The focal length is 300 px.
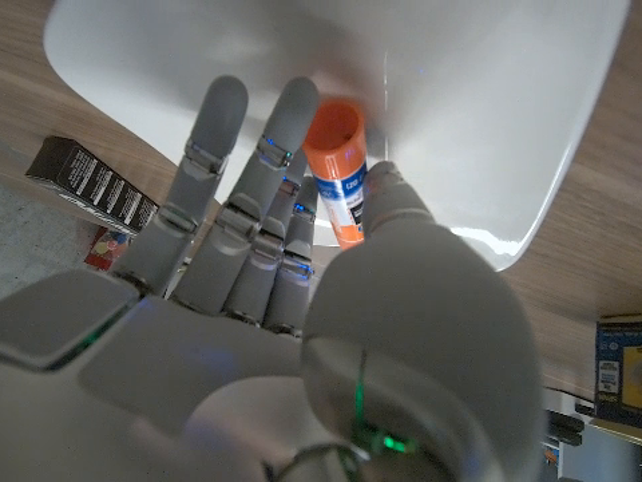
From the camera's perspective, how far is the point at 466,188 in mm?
149

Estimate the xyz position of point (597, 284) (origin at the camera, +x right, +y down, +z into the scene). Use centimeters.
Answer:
(19.2, 2.9, 22.9)

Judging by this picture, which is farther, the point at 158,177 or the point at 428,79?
the point at 158,177

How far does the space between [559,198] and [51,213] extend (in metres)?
1.024

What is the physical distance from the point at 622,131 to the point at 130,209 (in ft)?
1.284

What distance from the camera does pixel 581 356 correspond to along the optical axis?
1.380 ft

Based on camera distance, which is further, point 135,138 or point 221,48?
point 135,138

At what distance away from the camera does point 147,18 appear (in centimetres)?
10.6

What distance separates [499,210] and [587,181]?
3.5 centimetres

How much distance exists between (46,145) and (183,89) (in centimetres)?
23.9

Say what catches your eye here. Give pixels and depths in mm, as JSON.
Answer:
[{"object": "black package", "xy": [90, 185], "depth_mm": 277}, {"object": "glue stick", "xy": [337, 181], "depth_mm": 122}, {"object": "plate", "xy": [471, 107], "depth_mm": 112}]

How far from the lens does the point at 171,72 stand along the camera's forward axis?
0.418 ft

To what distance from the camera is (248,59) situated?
116 mm

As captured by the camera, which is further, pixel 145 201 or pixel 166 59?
pixel 145 201

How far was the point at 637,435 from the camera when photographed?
22.9 cm

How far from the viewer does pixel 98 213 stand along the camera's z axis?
11.94 inches

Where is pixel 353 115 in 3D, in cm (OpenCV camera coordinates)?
(1.2, -4.3, 11.3)

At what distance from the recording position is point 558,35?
88 mm
